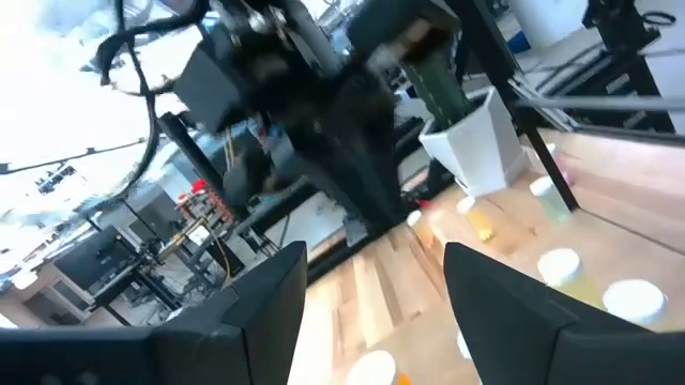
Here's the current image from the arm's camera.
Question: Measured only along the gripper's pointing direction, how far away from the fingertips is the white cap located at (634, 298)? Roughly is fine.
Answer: About 0.06 m.

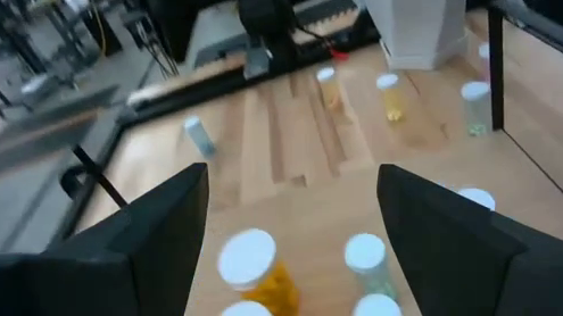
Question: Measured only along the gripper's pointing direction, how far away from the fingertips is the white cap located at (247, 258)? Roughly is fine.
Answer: About 0.12 m.

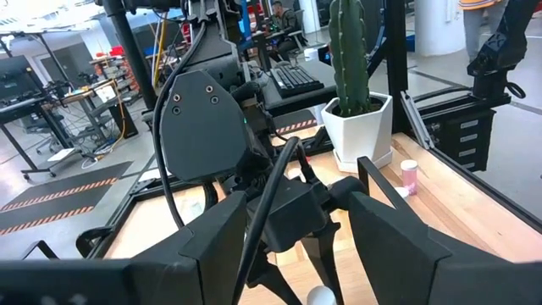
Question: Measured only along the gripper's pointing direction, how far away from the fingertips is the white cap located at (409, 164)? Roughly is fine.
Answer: About 0.35 m.

